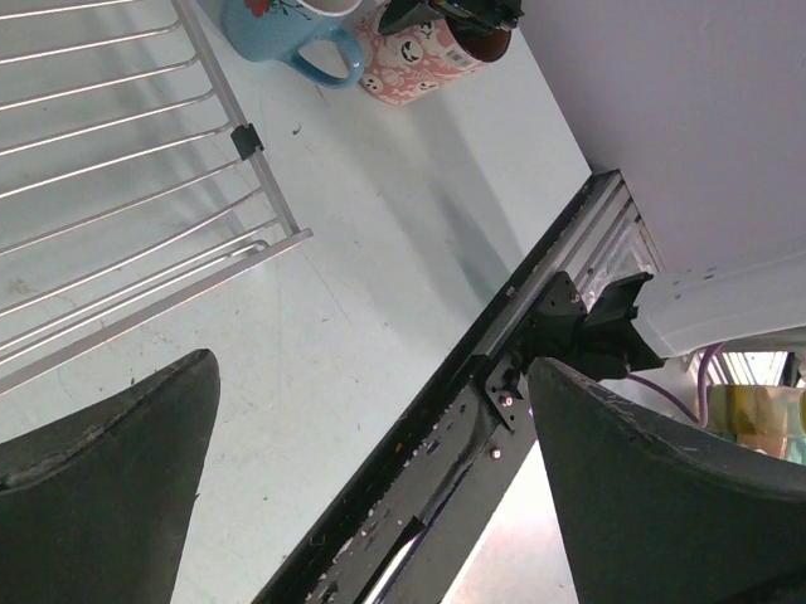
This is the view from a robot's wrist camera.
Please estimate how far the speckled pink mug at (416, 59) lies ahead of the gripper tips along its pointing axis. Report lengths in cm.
About 35.4 cm.
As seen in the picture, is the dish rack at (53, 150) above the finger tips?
Yes.
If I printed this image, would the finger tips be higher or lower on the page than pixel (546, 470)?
Higher.
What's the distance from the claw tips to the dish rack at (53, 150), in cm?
About 30.9 cm.
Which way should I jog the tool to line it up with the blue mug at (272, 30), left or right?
Left.
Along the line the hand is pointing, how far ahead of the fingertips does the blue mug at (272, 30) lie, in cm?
About 30.9 cm.
